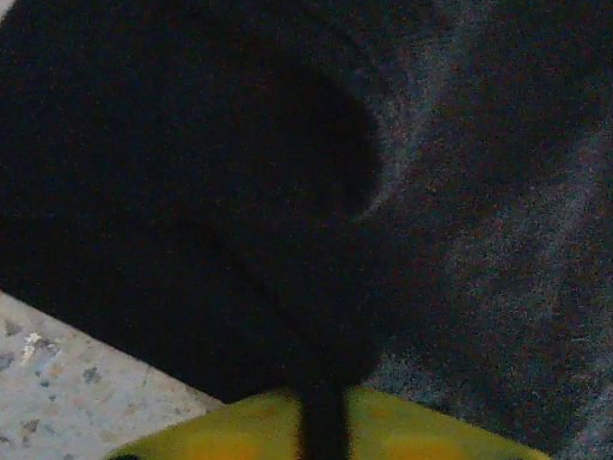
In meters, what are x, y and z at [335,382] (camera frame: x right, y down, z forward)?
(0.006, 0.030, 0.091)

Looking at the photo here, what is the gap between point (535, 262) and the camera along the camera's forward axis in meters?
0.105

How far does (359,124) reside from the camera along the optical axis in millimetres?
87

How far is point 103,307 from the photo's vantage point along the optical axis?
8.3 centimetres

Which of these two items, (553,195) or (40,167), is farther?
(553,195)

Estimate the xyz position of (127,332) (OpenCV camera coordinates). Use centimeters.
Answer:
(-3.3, 1.9, 8.5)

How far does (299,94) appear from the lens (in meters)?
0.087

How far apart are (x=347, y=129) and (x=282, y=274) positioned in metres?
0.030

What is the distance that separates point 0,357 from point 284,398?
5.0 cm

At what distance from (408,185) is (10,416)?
85mm

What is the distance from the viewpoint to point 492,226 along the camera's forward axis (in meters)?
0.101

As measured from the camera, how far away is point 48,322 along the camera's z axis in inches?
3.22

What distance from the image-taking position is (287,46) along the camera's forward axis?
0.083 meters

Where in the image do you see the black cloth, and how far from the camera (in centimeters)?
(173, 192), 8.4 centimeters

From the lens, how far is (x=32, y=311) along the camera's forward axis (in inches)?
3.19
